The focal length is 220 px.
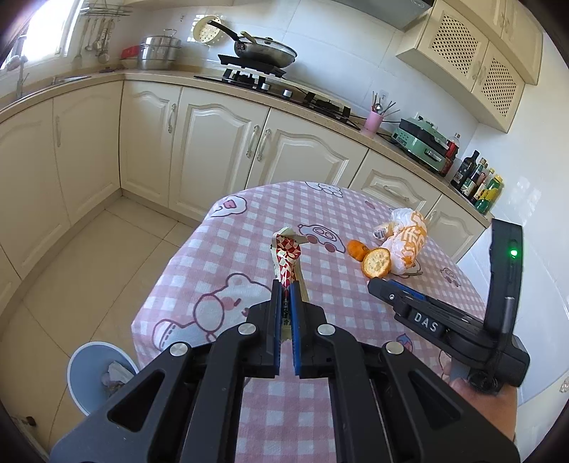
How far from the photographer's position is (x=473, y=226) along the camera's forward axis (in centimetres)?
82.1

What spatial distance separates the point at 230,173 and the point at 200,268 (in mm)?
804

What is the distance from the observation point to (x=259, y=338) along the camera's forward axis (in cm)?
7.7

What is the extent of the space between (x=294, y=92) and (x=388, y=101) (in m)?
0.601

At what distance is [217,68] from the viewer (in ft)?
3.567

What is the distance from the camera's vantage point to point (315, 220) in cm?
31.7

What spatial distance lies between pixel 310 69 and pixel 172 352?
1405mm

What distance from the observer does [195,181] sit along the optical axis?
97.6 centimetres

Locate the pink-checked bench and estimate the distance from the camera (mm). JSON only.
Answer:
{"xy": [249, 228], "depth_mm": 254}

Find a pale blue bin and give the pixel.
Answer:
[93, 370]

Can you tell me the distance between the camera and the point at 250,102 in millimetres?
721

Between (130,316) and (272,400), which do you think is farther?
(130,316)

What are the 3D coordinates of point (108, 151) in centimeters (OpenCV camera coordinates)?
(-94.4, -43.0, 84.1)

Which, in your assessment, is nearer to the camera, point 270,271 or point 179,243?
point 270,271

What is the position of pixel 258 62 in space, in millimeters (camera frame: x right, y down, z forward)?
(-121, -766, 774)

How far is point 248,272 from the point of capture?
0.206 meters

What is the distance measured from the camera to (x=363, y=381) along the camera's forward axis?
0.050 meters

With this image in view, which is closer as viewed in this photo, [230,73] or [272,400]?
[272,400]

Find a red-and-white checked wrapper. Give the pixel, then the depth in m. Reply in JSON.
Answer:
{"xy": [286, 262], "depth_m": 0.134}

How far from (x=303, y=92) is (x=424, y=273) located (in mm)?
991
